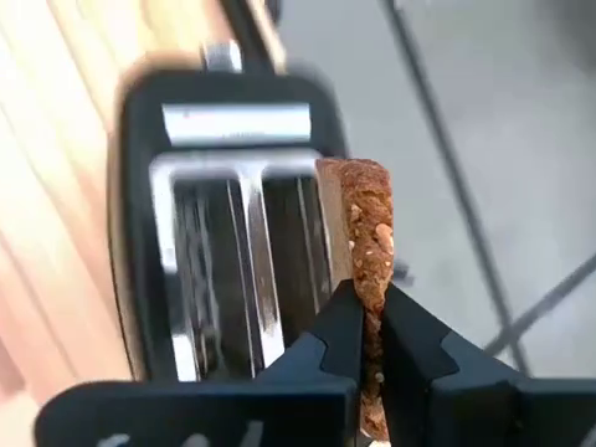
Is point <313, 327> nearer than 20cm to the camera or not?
yep
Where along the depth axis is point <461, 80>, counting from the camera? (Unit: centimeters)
about 170.4cm
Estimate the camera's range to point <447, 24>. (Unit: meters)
about 1.697m
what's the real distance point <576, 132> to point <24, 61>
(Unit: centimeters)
about 243.2cm
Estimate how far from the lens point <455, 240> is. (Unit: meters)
about 1.631m
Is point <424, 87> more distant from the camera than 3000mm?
nope
